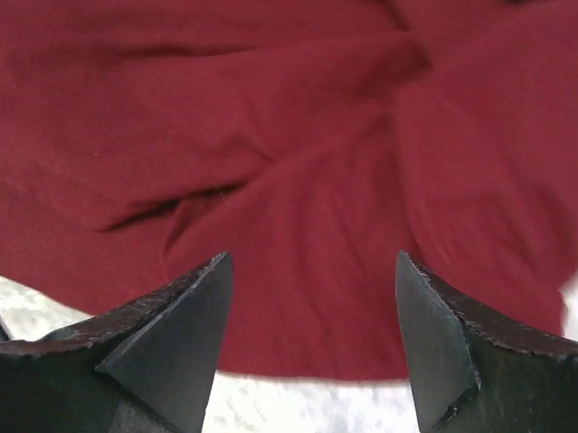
How far ahead along the tool axis is the red cloth near (314, 124) from the TCP?
A: 5.9 cm
B: 10.8 cm
C: 3.3 cm
D: 1.8 cm

B

